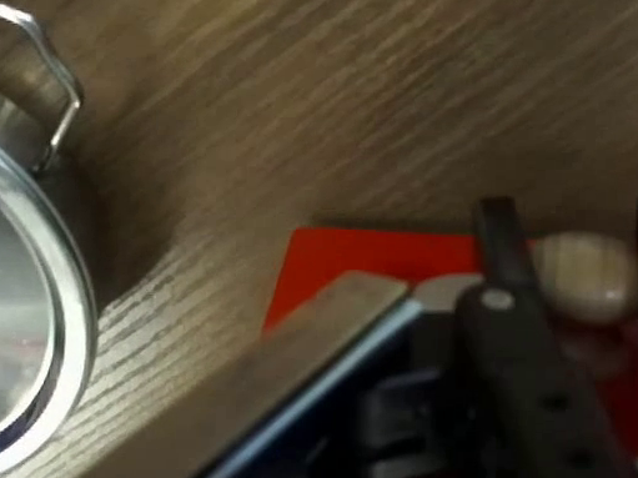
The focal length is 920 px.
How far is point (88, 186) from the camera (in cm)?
21.3
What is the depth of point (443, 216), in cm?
21.6
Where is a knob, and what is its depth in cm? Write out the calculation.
Pixel: (597, 283)
Edge pixels: (589, 232), (589, 325)
Size in pixels = 325 - 232 = 93 px
Physical size ~ 1.8 cm
Depth = focal length * physical size / size in pixels = 920 * 1.8 / 93 = 17.8 cm
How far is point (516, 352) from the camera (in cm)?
10.9
